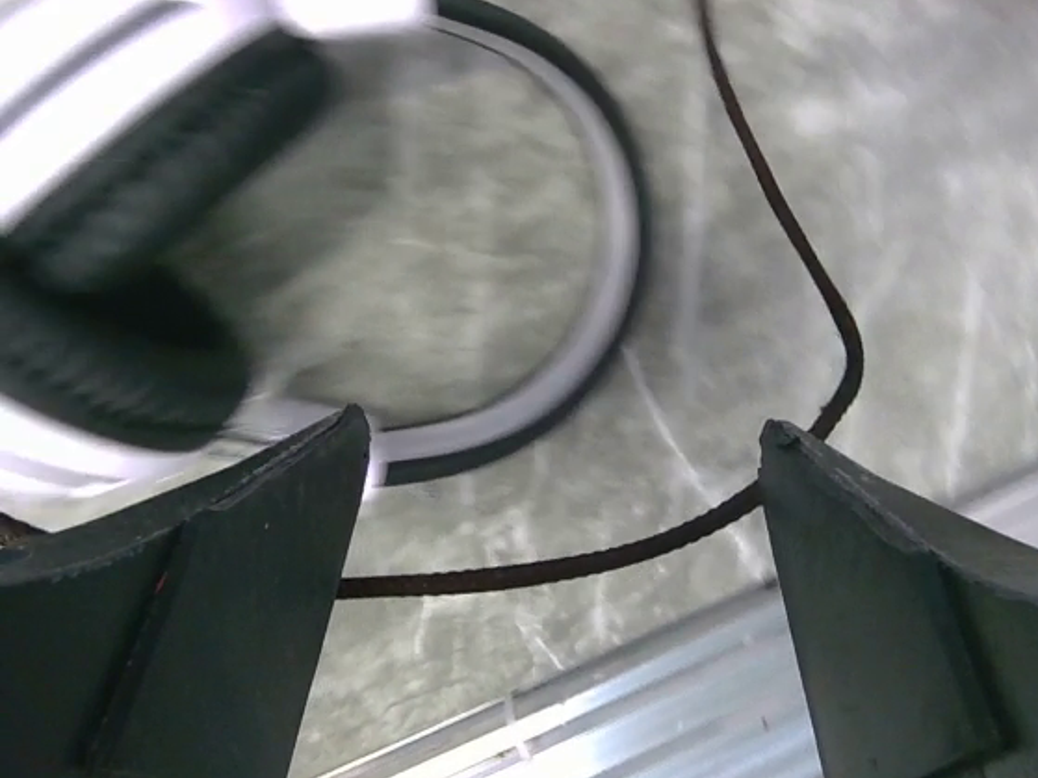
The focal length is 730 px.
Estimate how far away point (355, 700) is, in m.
0.28
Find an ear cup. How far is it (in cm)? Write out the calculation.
Location: (195, 147)
Opposite edges: (36, 277), (316, 53)
Size in the image = √((316 − 36)² + (277 − 53)²) = 359 px
Actual size ≈ 8.3 cm
Distance from the camera = focal length × actual size ÷ size in the image = 730 × 8.3 ÷ 359 = 16.9 cm
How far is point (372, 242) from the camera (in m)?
0.26
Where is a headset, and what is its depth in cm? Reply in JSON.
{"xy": [158, 80], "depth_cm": 15.6}
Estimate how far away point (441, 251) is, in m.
0.26
